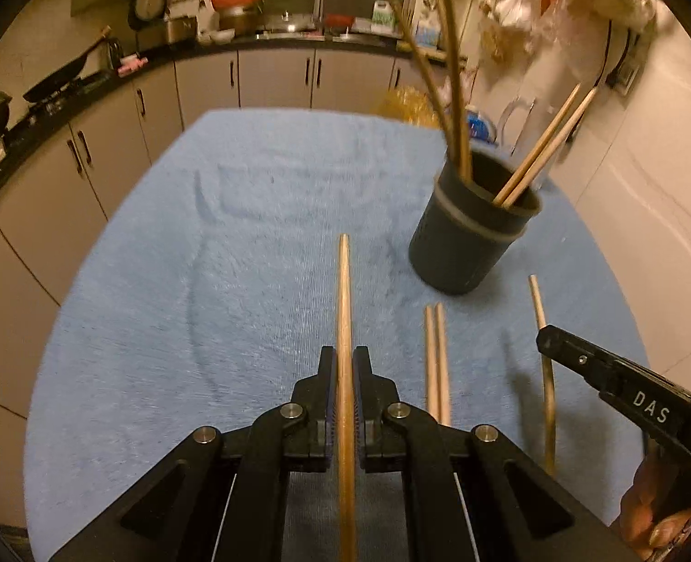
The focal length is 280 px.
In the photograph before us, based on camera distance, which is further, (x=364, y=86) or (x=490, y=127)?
(x=364, y=86)

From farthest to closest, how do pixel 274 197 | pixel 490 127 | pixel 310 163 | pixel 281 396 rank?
pixel 490 127, pixel 310 163, pixel 274 197, pixel 281 396

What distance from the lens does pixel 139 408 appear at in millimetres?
138

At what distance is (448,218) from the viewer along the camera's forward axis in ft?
0.616

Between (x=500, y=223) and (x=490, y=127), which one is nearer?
(x=500, y=223)

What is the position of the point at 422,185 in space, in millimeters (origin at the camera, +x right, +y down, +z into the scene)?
(97, -120, 332)

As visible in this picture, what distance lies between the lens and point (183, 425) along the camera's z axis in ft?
0.461

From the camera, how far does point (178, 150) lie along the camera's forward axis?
1.071 feet

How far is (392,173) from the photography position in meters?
0.338

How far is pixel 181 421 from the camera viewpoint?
142mm

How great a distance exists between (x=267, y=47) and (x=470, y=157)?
130.0cm

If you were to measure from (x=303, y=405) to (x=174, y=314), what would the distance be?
159 millimetres

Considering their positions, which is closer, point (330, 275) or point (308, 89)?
point (330, 275)

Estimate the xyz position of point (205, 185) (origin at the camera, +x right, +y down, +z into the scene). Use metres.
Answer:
(-0.159, -0.109, 0.281)

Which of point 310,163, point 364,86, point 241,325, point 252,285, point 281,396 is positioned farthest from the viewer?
point 364,86

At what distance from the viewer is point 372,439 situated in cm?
6.8

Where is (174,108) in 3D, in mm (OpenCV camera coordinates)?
(-885, -895, 1060)

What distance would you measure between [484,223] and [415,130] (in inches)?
14.26

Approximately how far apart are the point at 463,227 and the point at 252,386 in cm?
17.7

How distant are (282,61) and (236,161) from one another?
1.115m

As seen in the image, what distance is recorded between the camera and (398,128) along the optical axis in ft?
1.442

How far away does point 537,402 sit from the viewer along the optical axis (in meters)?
0.178

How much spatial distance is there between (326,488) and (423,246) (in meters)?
0.192
